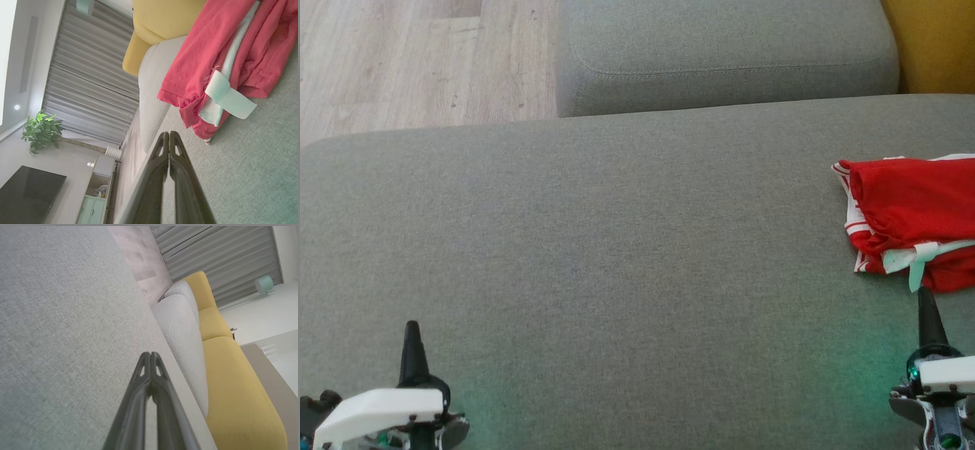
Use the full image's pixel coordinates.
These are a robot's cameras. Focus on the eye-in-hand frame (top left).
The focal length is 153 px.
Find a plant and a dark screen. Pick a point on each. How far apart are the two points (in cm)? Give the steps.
Plant: at (41, 132), depth ≈ 280.9 cm
Dark screen: at (22, 193), depth ≈ 205.3 cm
Difference across the image ≈ 87.3 cm
Depth difference = 280.9 - 205.3 = 75.6 cm
Straight-line distance = √(difference across the image² + depth difference²) = √(87.3² + 75.6²) = 115.5 cm
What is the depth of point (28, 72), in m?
3.014
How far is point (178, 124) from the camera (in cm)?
30.1
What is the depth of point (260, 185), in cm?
12.7
